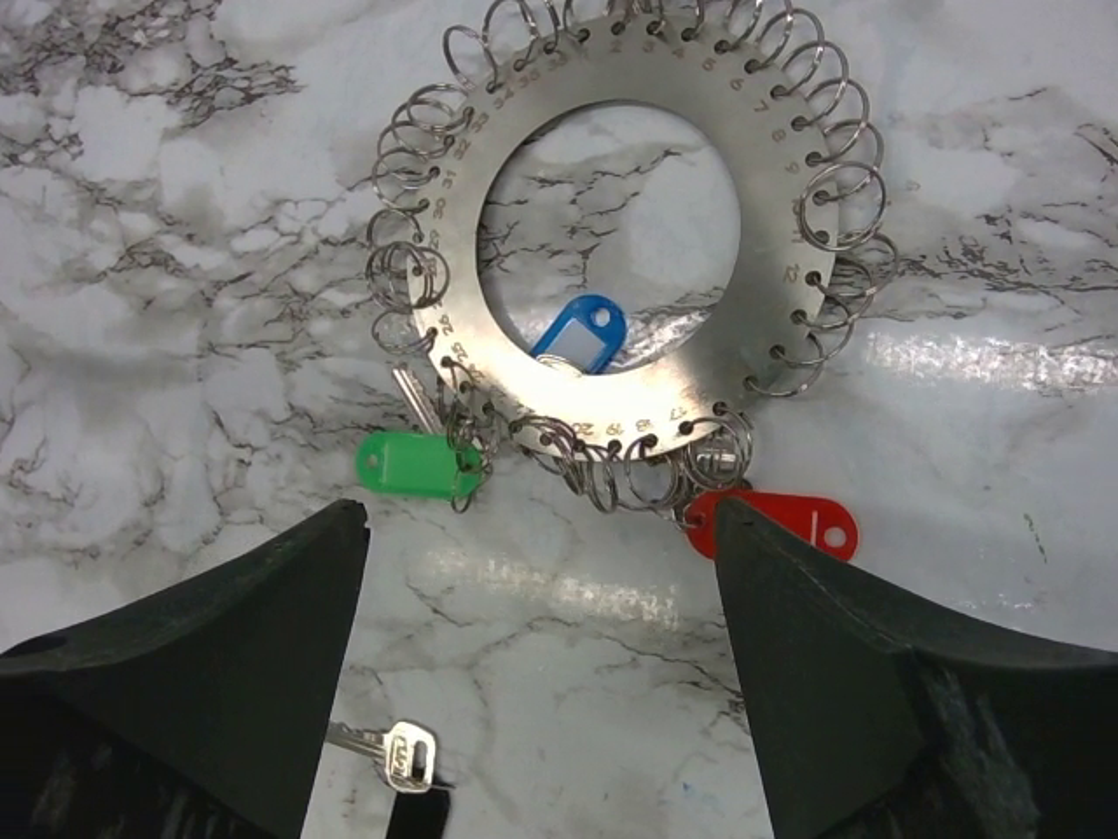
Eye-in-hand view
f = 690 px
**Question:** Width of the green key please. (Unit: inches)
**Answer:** about 0.8 inches

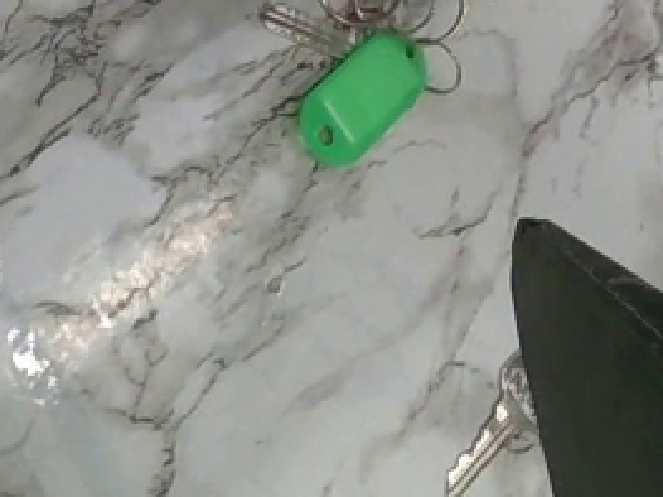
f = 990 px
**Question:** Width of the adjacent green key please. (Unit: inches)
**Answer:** about 0.9 inches

